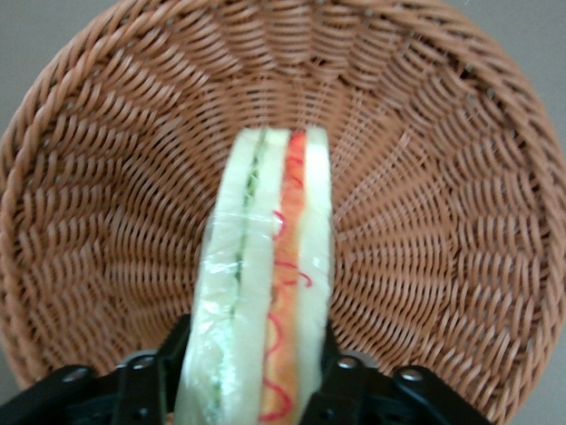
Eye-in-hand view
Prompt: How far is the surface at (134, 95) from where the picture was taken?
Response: roughly 18.5 cm

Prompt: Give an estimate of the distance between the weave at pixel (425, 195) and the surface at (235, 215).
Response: roughly 12.3 cm

